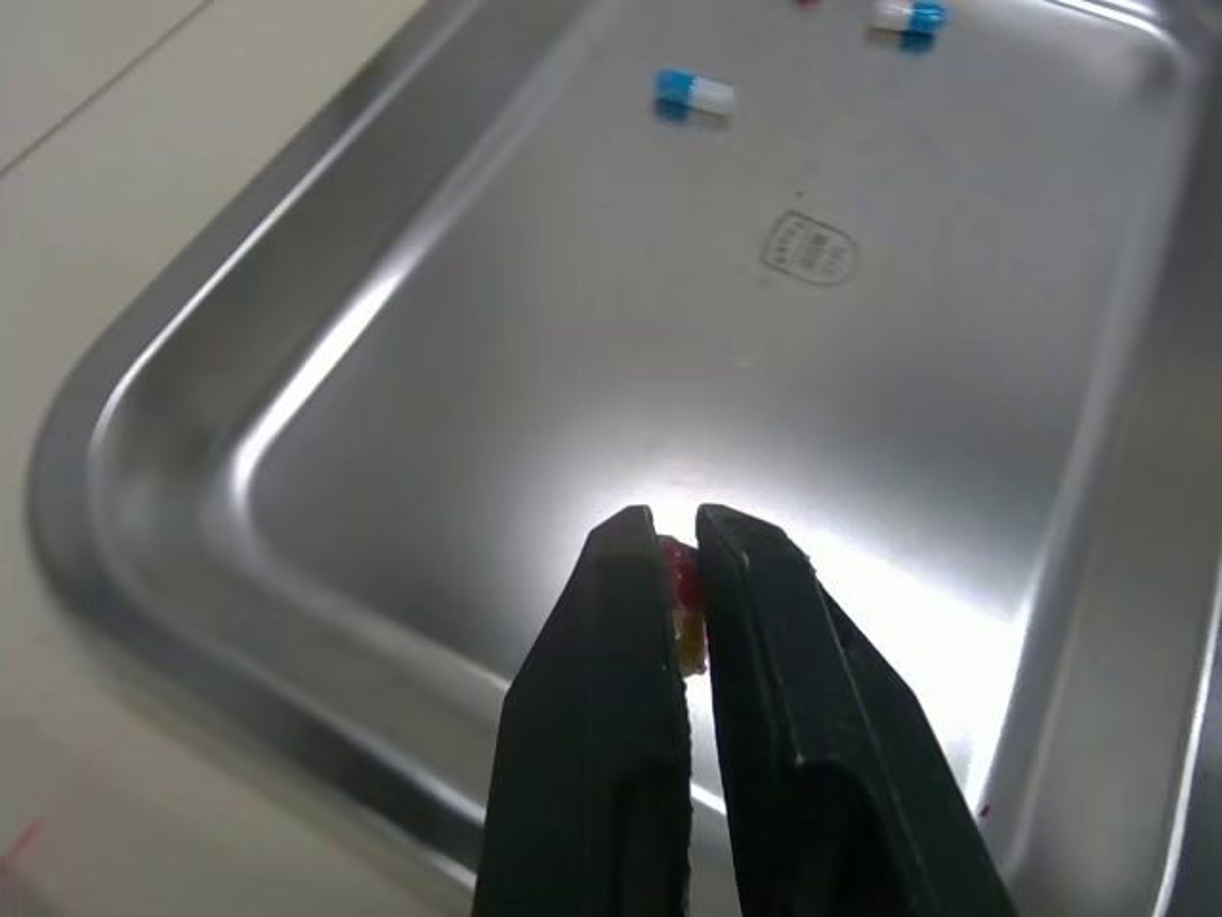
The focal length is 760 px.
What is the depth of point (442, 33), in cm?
19.2
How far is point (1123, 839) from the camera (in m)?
0.118
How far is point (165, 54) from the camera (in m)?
0.222
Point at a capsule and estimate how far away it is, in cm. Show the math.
Location: (676, 86)
Endpoints: (656, 82), (734, 101)
Size in pixels = sqrt((734 - 656)^2 + (101 - 82)^2) = 80 px
True size: about 2.3 cm
Distance = focal length * true size / size in pixels = 760 * 2.3 / 80 = 21.8 cm
